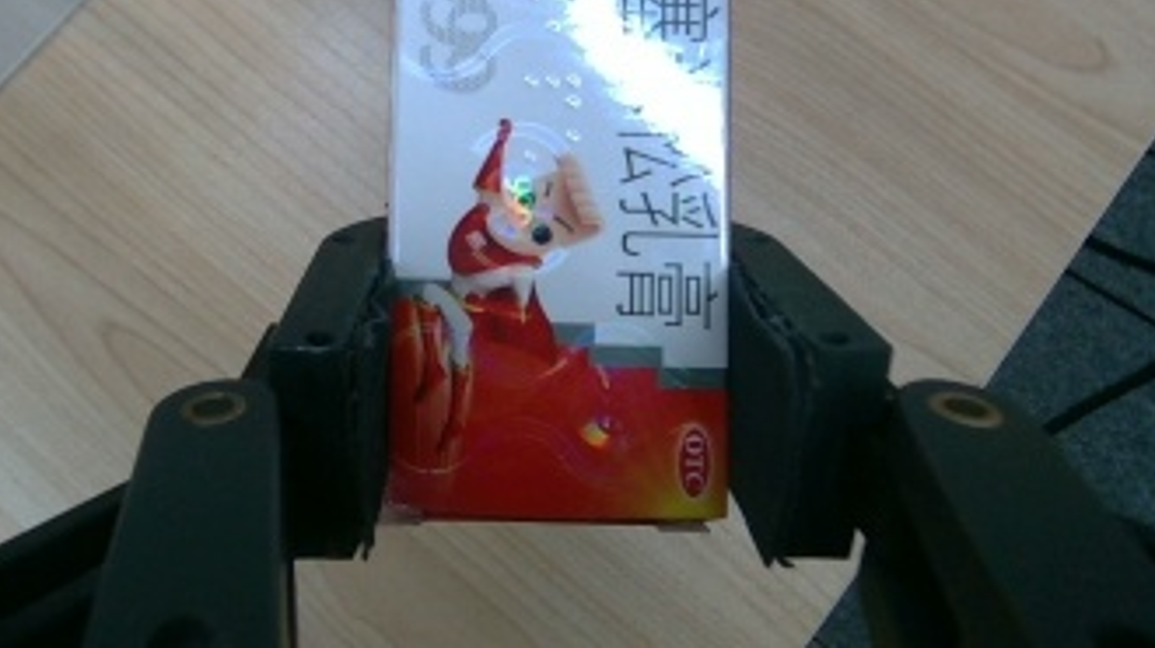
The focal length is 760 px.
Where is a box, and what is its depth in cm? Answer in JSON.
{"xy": [558, 61], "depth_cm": 9.1}
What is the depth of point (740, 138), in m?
0.199
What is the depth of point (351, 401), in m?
0.074
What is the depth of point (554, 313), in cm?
8.9
